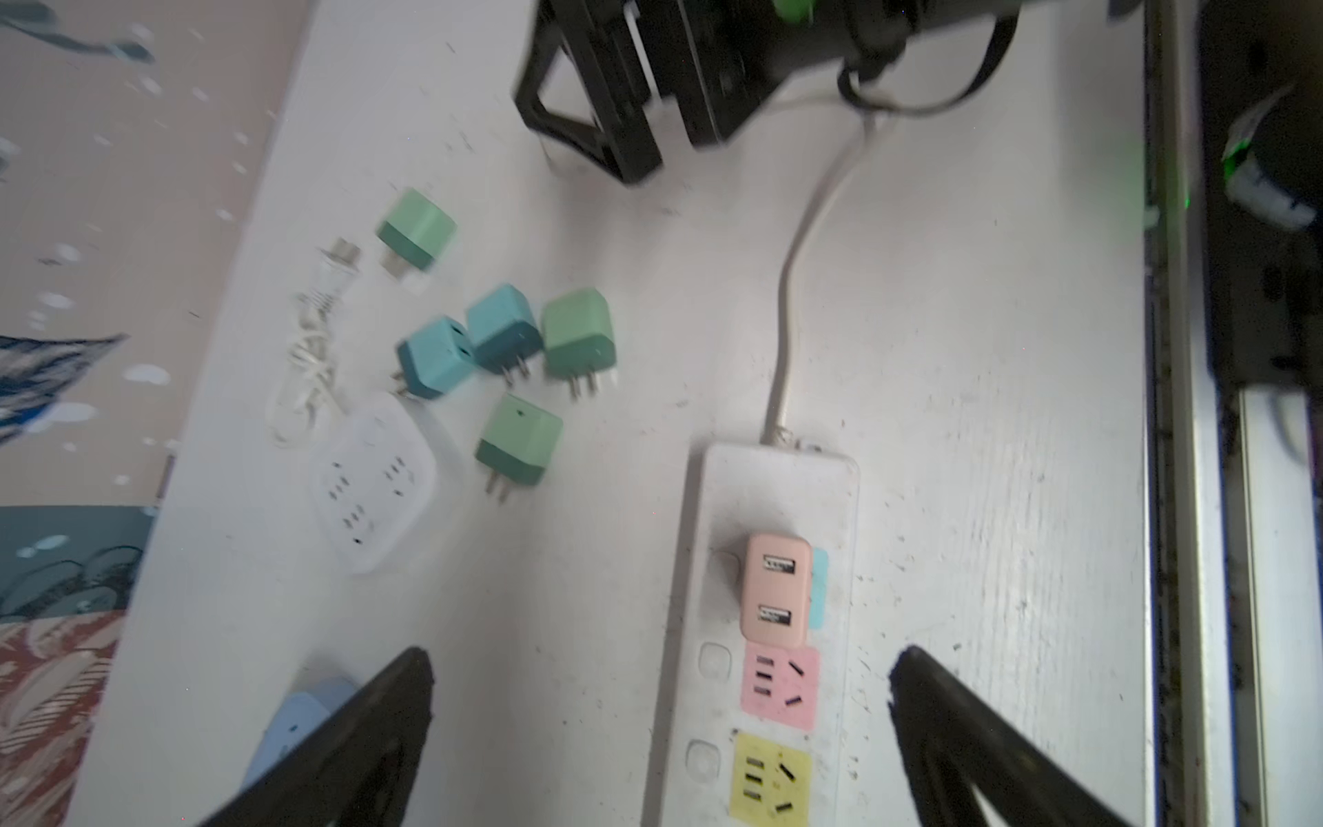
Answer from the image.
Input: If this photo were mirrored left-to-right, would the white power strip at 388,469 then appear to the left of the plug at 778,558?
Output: no
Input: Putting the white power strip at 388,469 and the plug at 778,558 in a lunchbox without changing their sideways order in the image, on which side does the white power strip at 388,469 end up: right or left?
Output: left
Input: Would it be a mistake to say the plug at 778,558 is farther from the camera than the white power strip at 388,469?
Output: yes
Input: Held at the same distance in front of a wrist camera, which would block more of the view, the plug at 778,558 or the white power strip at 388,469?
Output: the white power strip
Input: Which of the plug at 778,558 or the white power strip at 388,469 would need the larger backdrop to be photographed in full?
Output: the white power strip
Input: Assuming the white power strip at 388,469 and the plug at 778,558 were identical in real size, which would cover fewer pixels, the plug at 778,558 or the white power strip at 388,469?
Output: the white power strip
